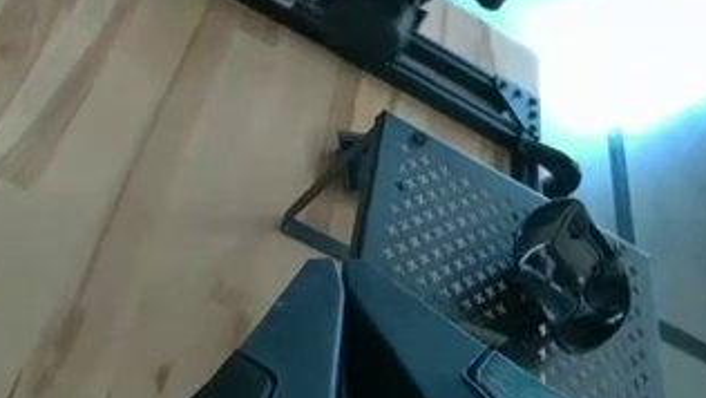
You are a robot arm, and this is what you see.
measured depth of the point at (x=557, y=378) (mm) = 439
viewer distance to the point at (x=588, y=150) (mm) = 2551
the point at (x=175, y=318) depth value (mm) = 493
distance from camera to the point at (x=526, y=280) (mm) = 444
viewer distance to the point at (x=43, y=61) (mm) = 534
3D dist the point at (x=175, y=318) to the point at (x=103, y=211) (mm) = 92
the point at (x=63, y=150) depth from viewpoint (mm) = 507
estimated depth of the point at (x=103, y=211) (mm) = 502
